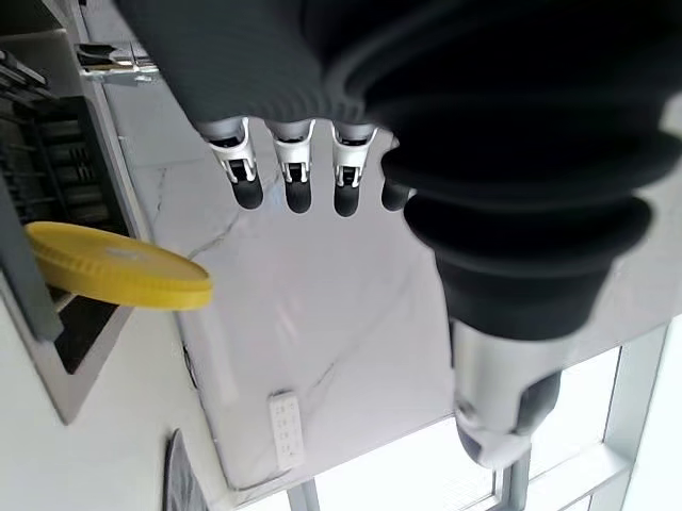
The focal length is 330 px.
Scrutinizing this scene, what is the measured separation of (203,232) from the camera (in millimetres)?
667

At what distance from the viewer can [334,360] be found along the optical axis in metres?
0.86

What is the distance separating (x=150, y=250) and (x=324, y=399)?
63.4 centimetres

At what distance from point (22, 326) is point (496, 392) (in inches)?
10.19

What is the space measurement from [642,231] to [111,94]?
2.411 feet

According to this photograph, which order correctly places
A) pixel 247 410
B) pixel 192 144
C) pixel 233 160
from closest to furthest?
pixel 233 160 < pixel 192 144 < pixel 247 410

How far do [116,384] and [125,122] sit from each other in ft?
1.56

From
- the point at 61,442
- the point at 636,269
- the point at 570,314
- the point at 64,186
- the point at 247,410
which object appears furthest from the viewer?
the point at 636,269

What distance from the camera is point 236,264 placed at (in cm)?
70.6

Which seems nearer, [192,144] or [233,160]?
[233,160]

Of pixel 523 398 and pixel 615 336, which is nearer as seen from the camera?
pixel 523 398

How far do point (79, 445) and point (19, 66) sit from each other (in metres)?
0.33

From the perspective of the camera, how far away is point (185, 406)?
0.58 meters

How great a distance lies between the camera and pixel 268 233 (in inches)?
28.05

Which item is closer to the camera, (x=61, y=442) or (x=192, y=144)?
(x=61, y=442)

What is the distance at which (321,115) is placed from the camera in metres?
0.08

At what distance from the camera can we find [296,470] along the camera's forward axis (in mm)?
912

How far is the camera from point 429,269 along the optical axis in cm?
88.7

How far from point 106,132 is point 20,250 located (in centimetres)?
37.8

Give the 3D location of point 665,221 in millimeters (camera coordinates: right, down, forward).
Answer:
(1120, -182, 1162)

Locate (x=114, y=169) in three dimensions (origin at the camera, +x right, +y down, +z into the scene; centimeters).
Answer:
(-32.5, -14.5, 46.6)

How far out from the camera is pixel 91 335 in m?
0.28

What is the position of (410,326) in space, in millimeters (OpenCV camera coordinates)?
(175, 146, 917)
